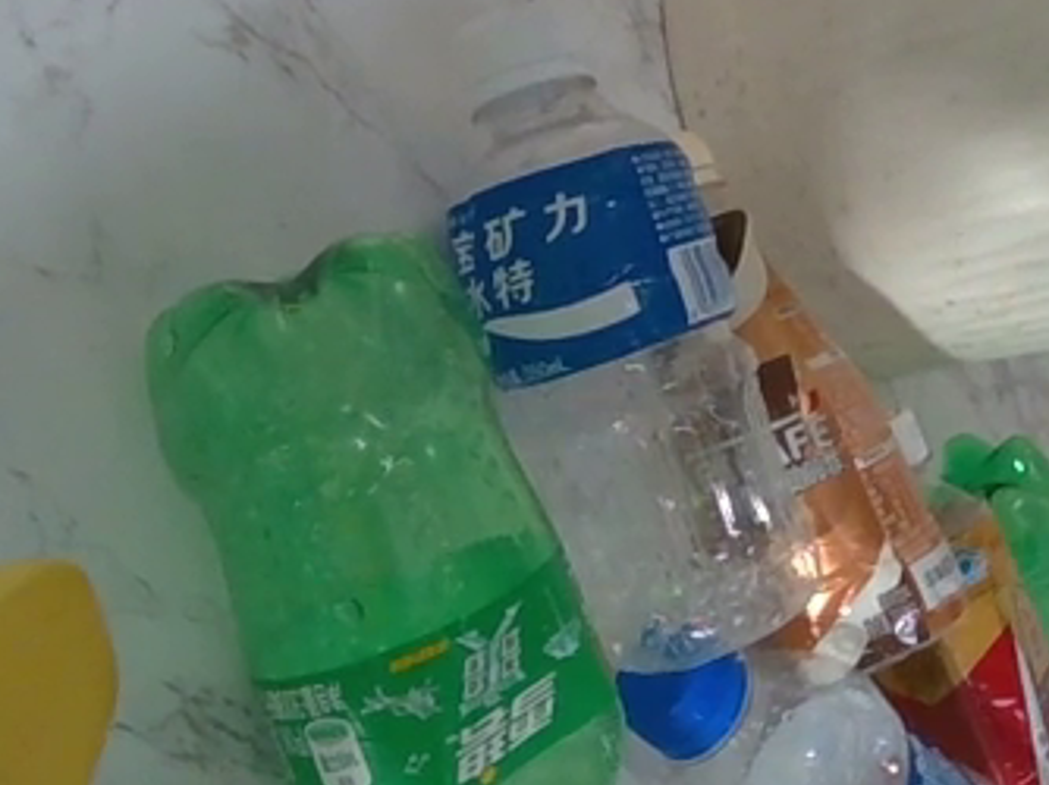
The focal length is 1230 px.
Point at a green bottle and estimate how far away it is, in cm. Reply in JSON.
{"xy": [387, 604], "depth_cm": 20.8}
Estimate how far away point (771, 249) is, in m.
0.425
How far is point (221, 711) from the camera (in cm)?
23.1
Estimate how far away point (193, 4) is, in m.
0.272
